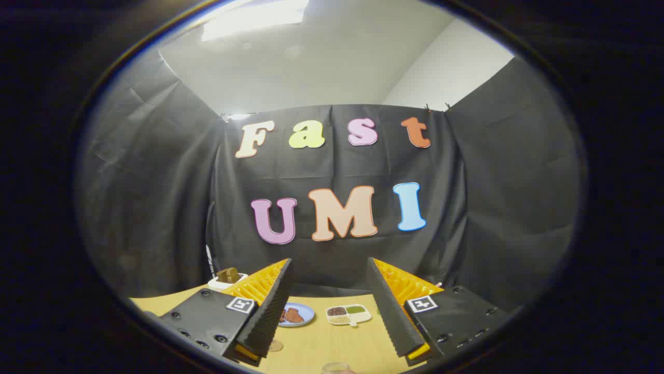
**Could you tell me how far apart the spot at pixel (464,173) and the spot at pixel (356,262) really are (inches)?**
35.9 in

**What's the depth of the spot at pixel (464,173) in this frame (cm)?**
85.2 cm

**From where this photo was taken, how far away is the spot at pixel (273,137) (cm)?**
109.3 cm

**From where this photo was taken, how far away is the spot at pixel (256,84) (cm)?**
153.3 cm

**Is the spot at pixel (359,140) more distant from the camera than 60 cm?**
Yes

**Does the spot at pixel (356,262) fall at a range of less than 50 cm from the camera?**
No

